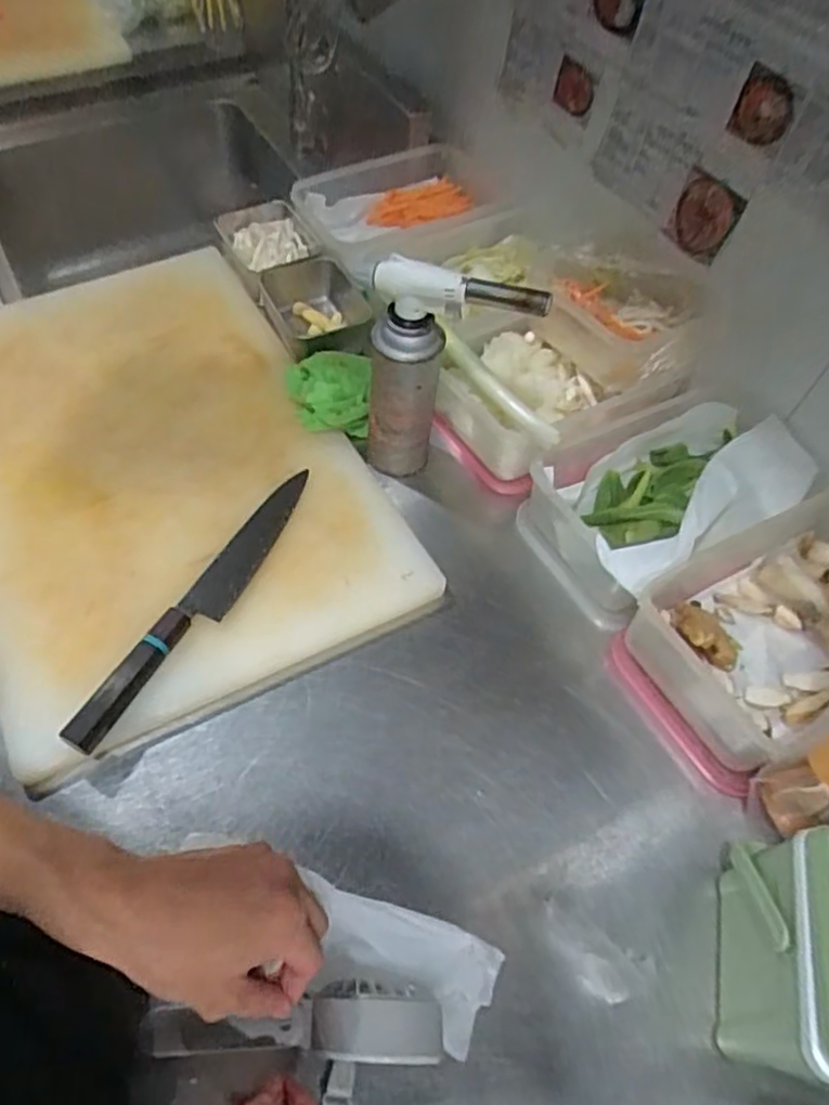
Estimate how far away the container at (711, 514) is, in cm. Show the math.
Edge pixels: (548, 567), (774, 415)
Physical size ≈ 26.3 cm
Apparent size = √((774 − 548)² + (567 − 415)²) = 272 px
Focal length ≈ 700 px
Distance = focal length × physical size ÷ apparent size = 700 × 26.3 ÷ 272 = 67.7 cm
